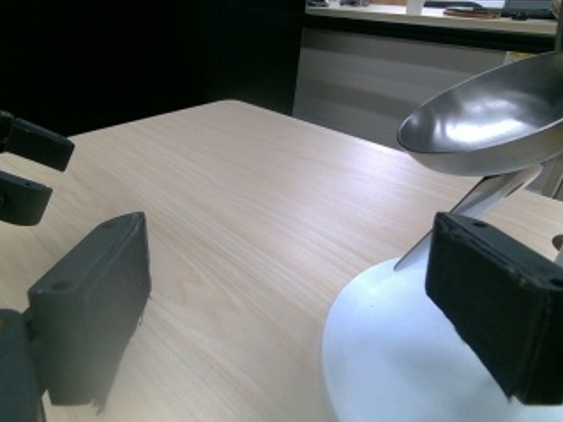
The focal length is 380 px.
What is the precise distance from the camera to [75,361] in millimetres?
64

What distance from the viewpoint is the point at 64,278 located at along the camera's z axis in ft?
0.215

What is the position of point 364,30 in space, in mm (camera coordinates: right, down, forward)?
(229, -503, 1083)

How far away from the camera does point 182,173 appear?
421mm

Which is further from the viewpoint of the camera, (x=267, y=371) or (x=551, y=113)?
(x=267, y=371)

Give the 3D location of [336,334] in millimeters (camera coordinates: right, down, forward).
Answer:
(31, 72, 225)

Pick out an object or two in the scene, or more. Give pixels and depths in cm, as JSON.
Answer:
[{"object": "ladle", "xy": [519, 117], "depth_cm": 15.9}]

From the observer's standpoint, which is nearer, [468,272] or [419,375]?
[468,272]

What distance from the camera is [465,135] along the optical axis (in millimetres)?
164

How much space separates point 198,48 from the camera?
58.30 inches

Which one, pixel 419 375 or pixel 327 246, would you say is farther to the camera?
pixel 327 246

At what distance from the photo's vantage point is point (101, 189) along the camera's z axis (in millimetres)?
381

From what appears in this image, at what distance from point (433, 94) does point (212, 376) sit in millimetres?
1398

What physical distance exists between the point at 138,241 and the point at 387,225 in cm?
29.2

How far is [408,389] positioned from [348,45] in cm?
150.4

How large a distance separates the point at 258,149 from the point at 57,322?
17.30 inches

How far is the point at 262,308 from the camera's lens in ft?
0.836

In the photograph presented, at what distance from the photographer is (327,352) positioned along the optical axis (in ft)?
0.701
